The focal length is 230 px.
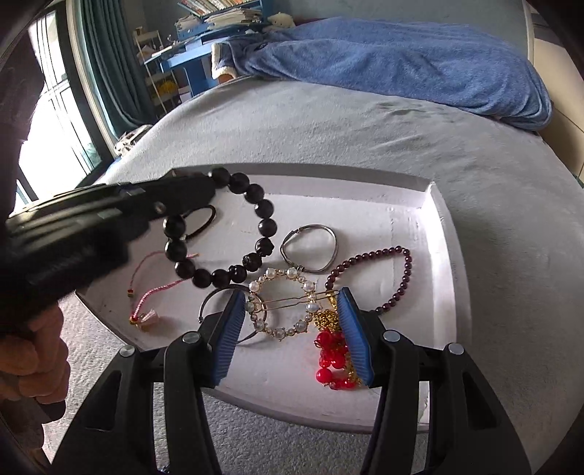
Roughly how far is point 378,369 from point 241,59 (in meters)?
1.03

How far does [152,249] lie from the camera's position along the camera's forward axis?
20.3cm

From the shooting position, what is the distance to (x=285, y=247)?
0.18 m

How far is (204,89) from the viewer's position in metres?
1.47

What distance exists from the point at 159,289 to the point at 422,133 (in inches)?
17.58

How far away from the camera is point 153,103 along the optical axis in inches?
58.16

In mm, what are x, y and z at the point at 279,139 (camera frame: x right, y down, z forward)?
(-17, -161, 336)

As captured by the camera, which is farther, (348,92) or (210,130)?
(348,92)

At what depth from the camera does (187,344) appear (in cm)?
6.9

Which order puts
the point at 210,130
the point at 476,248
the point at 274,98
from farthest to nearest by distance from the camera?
the point at 274,98
the point at 210,130
the point at 476,248

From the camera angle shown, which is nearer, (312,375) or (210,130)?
(312,375)

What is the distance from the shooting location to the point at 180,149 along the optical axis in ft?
1.23

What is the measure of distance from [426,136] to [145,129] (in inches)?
67.04

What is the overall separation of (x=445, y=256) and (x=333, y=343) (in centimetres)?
9.9

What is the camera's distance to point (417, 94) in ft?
1.74

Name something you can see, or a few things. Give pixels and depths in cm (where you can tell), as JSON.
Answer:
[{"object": "black bead bracelet", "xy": [222, 241]}, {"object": "pearl hairpin", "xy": [280, 303], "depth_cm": 14.9}, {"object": "white tray", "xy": [434, 227], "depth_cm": 15.5}]

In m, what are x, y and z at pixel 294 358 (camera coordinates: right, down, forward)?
(0.003, 0.073, 0.125)

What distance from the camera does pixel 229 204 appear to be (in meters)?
0.23
